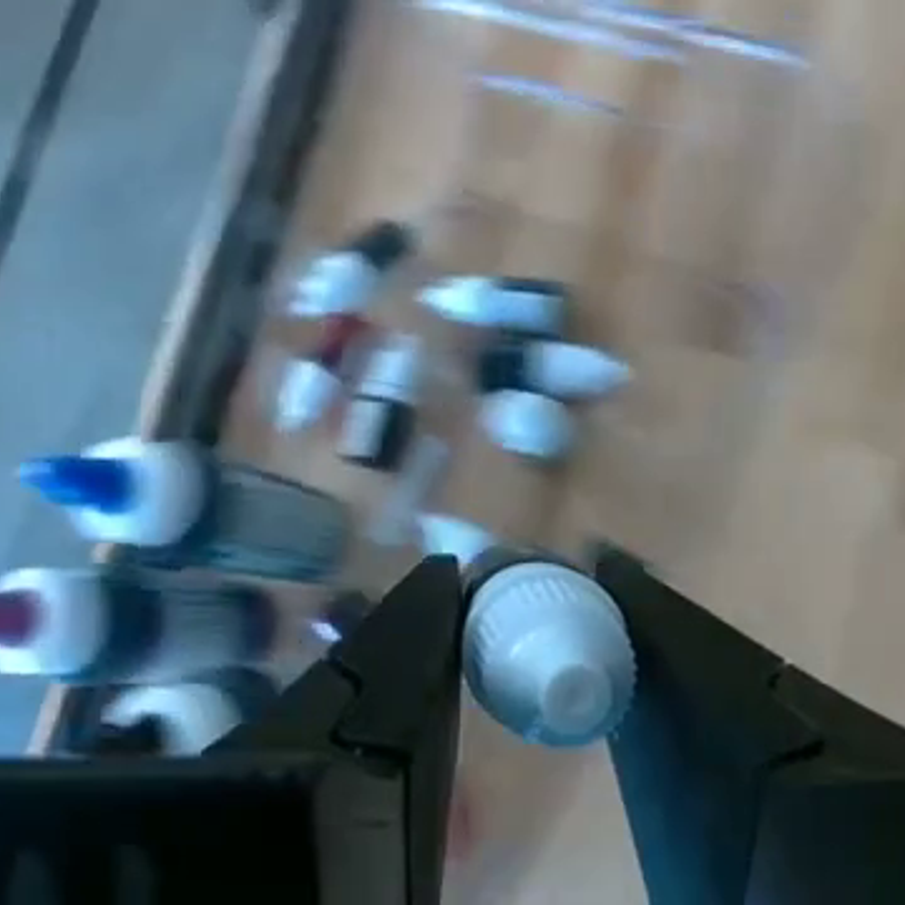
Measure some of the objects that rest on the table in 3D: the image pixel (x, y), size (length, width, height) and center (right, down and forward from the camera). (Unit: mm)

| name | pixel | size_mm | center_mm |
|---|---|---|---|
| bottle with blue cap | [172, 504] | [37, 32, 103] | [-69, 21, 246] |

